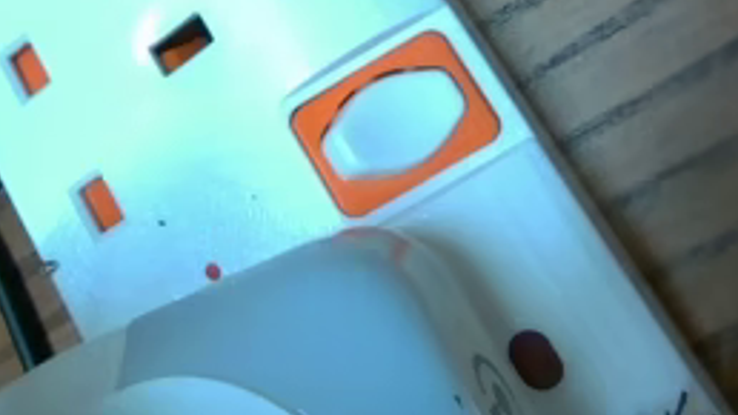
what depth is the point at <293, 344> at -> The camera is separated from the point at <293, 344> by 3.3 in.
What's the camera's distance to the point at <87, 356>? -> The distance from the camera to the point at <87, 356> comes out to 3.7 in.
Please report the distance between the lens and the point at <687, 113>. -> In camera coordinates, the point at <687, 113> has a depth of 5.0 in.
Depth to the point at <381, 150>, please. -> Relative to the camera, the point at <381, 150> sits at a depth of 4.5 in.
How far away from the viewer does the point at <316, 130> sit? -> The point at <316, 130> sits 4.5 in from the camera.
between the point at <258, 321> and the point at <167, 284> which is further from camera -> From the camera's viewpoint, the farther of the point at <258, 321> and the point at <167, 284> is the point at <167, 284>.
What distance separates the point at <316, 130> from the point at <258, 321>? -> The Euclidean distance from the point at <316, 130> to the point at <258, 321> measures 1.4 in.
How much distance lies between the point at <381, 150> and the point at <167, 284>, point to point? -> The point at <381, 150> and the point at <167, 284> are 1.3 in apart.
